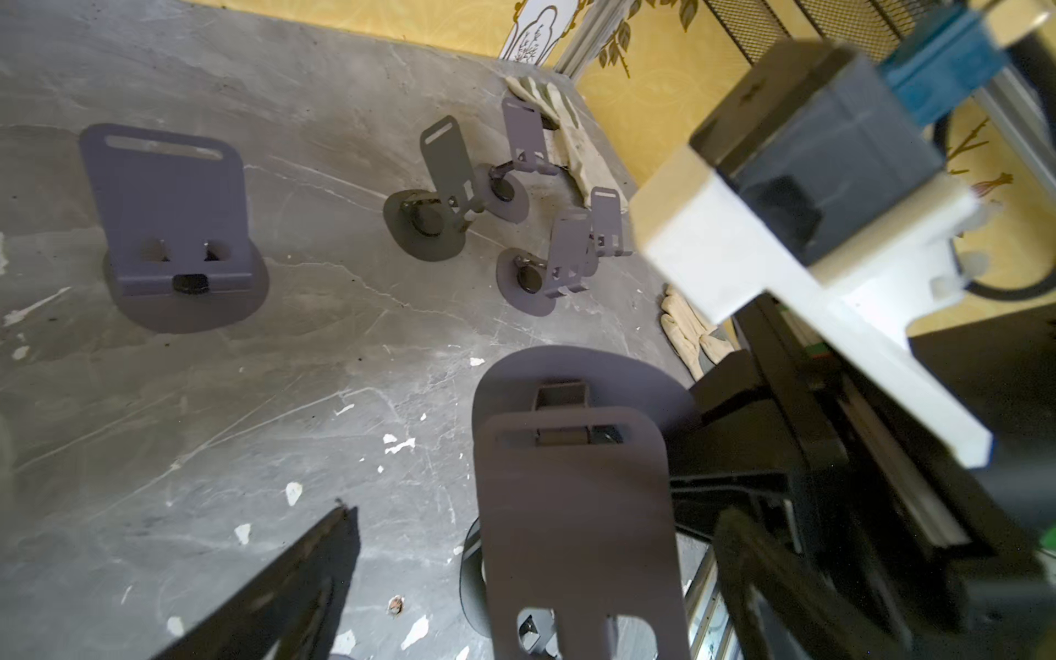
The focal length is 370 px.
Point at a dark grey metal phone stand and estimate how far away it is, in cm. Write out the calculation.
Position in the image: (185, 269)
Opposite edges: (157, 130), (197, 330)
Size in the image = sqrt((197 - 157)^2 + (330 - 130)^2) = 204 px
True size: about 12.2 cm
Depth = focal length * true size / size in the image = 370 * 12.2 / 204 = 22.1 cm
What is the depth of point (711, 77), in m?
0.626
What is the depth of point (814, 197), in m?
0.069
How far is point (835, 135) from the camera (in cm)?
6.4
